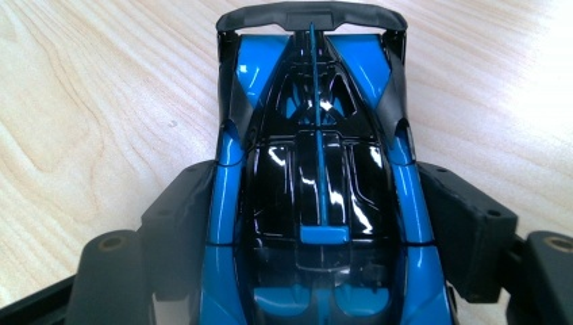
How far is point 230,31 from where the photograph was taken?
94 millimetres

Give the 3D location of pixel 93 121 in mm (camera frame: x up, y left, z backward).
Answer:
(18, 83, -126)

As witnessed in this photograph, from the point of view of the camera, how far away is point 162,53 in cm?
14.5

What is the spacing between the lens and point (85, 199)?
0.109 m

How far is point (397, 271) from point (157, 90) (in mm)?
122

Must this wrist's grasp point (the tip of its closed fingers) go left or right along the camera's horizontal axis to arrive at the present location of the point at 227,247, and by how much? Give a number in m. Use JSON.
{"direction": "left", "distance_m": 0.023}

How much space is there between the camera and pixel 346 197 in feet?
0.241

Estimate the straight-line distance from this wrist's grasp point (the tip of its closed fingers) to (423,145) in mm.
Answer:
49

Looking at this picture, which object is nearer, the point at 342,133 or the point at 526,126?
the point at 342,133

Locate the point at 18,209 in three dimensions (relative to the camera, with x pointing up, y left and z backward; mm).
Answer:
(-17, 99, -108)

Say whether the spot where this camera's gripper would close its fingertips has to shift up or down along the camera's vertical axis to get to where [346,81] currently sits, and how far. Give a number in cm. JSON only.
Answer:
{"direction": "up", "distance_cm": 3.0}

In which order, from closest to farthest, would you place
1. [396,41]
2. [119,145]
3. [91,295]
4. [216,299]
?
[91,295] → [216,299] → [396,41] → [119,145]

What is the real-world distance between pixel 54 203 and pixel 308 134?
10.0 cm

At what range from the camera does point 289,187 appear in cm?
7.5

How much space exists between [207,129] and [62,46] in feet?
0.312

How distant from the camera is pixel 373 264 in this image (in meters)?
0.071

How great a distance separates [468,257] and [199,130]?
0.336ft

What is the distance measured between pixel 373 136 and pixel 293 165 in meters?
0.024

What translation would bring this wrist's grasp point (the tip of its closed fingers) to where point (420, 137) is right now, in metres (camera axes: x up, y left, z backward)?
(0.017, -0.047, -0.009)

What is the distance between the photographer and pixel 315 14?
0.092 metres

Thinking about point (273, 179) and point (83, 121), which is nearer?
point (273, 179)

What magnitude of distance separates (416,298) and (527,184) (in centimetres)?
8.0

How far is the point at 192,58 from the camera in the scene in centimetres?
14.3

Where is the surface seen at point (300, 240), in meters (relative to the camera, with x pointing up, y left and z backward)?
(-0.019, -0.004, -0.071)

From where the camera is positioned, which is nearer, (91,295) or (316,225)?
(91,295)

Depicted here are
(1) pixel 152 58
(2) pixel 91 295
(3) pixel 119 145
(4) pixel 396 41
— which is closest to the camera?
(2) pixel 91 295

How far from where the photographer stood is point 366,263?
0.071 m
